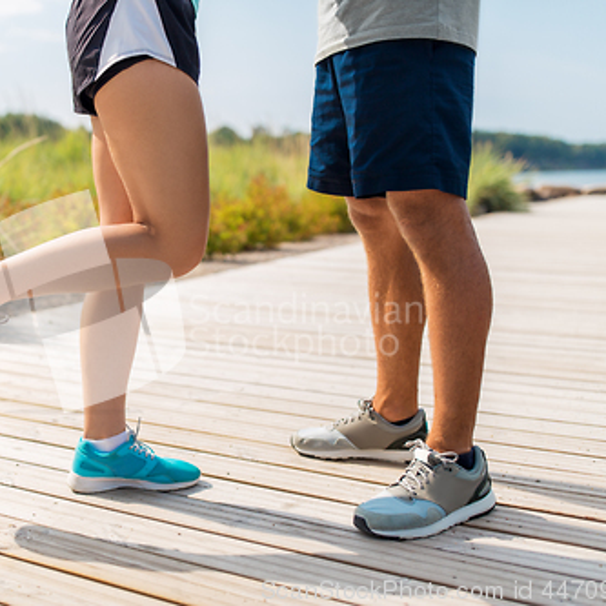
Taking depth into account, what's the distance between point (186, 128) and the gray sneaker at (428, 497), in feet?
Somewhere around 2.6 ft.

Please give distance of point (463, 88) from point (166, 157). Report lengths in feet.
approx 1.8 ft

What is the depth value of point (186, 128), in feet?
Roughly 6.2 ft from the viewpoint.

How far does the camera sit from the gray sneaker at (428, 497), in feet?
Around 6.4 ft.

